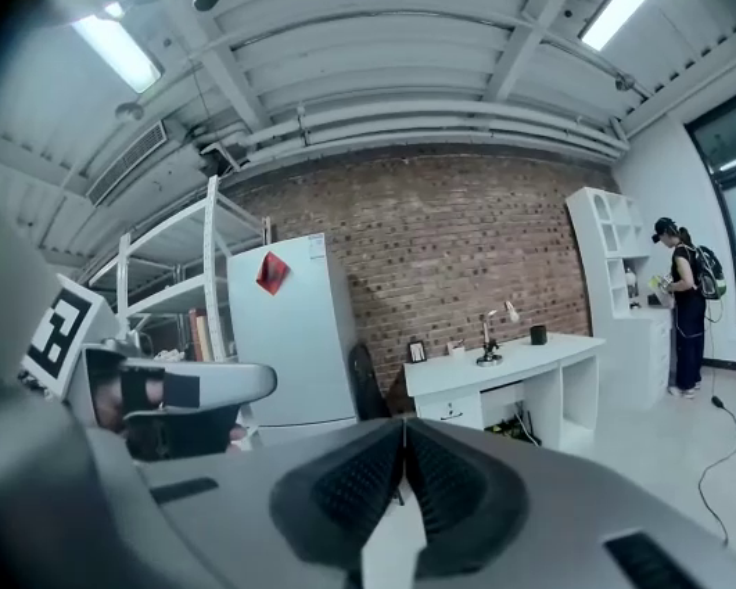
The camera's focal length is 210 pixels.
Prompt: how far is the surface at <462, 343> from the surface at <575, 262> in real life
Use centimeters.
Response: 140

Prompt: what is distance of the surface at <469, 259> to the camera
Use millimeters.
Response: 1480

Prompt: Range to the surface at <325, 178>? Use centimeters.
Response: 165

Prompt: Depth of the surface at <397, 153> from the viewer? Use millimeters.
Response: 1628

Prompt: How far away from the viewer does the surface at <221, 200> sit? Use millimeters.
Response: 1093

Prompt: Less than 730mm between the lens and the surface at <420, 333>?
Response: no

